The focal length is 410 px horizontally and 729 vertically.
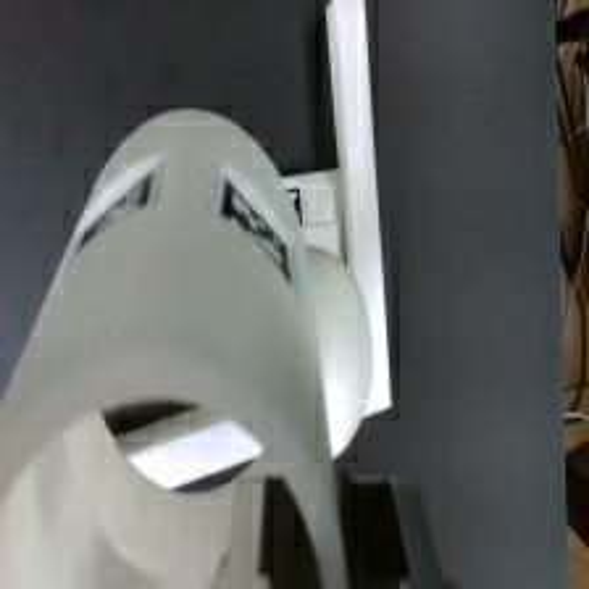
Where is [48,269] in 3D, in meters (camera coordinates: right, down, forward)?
(-0.183, -0.008, 0.305)

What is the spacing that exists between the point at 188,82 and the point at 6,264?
0.150 m

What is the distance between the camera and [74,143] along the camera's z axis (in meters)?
0.298

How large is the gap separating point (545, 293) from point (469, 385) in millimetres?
78

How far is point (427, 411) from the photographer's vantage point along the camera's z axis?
0.355 m

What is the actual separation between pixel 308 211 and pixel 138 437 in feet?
0.515

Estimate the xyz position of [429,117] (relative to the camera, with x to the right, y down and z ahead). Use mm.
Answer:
(103, -76, 327)

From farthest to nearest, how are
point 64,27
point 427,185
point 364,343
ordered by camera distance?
point 427,185 > point 64,27 > point 364,343

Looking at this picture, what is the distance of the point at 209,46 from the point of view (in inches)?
11.88

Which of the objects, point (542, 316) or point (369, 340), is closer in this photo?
point (369, 340)

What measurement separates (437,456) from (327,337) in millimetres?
209

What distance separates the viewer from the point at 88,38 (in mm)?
291

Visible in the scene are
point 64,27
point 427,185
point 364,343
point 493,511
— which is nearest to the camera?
point 364,343

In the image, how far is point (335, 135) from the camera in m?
0.320

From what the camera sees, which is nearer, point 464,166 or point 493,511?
point 464,166

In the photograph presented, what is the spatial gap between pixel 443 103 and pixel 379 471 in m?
0.178

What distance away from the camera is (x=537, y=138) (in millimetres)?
339

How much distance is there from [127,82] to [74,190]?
58 millimetres

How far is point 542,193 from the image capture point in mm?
345

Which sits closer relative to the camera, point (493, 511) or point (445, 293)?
point (445, 293)

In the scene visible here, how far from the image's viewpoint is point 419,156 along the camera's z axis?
1.081 feet

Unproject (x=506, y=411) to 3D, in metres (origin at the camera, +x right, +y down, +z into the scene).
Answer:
(0.181, 0.060, 0.364)

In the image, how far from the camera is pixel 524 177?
342 mm
